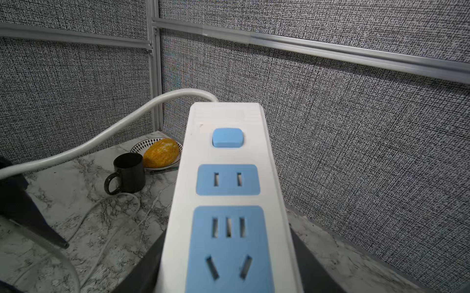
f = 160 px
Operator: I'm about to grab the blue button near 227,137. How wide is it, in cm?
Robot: About 1.3 centimeters, judging by the image.
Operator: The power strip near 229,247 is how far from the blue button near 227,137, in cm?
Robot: About 5.9 centimeters apart.
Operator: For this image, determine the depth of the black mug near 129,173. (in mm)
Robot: 516 millimeters or so.
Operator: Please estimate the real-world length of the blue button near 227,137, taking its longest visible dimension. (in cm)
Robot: That's around 2.1 centimeters.
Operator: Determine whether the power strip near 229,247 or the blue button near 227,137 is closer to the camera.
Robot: the power strip
